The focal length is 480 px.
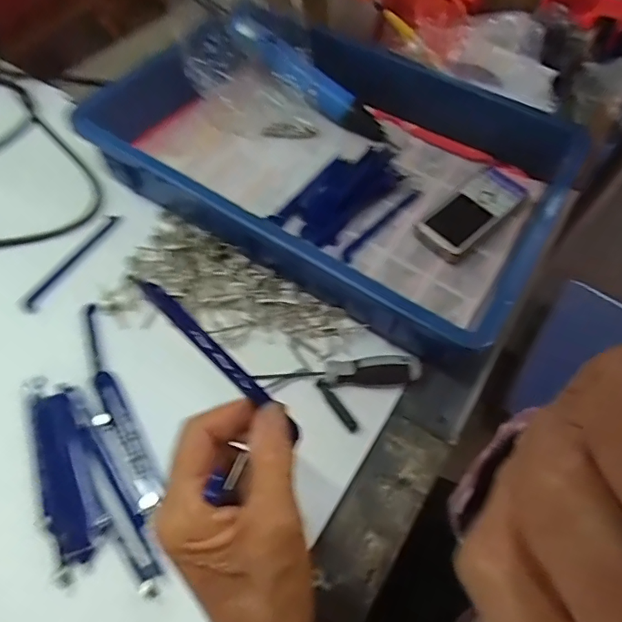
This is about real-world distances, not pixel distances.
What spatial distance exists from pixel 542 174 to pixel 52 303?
0.55 metres

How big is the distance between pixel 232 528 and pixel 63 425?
0.23m

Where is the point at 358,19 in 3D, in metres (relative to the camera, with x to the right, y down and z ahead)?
(0.058, -0.362, 0.588)

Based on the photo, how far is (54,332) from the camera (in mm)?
424

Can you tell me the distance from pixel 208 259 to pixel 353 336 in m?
0.15

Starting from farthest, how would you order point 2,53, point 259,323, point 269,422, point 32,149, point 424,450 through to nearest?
point 2,53 > point 32,149 > point 259,323 > point 424,450 > point 269,422

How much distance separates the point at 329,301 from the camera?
1.449 ft

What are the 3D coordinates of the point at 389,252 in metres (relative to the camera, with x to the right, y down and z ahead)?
(0.076, -0.057, 0.467)

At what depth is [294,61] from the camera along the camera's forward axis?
0.54m

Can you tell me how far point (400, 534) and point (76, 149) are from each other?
49.2cm

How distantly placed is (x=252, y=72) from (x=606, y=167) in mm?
523

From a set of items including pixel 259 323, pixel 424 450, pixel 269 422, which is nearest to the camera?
pixel 269 422

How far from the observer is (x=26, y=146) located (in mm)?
506

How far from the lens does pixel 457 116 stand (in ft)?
1.82

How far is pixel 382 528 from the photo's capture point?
0.36 metres

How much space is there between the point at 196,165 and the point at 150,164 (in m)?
0.12

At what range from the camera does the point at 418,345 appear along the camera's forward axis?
1.375 ft

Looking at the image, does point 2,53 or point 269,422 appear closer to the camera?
point 269,422

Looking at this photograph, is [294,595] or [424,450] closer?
[294,595]

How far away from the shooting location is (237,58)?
1.750ft

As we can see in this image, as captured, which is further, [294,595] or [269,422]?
[269,422]

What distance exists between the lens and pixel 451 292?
0.45 m

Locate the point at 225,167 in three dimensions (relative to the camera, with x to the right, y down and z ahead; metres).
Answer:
(-0.096, -0.161, 0.536)
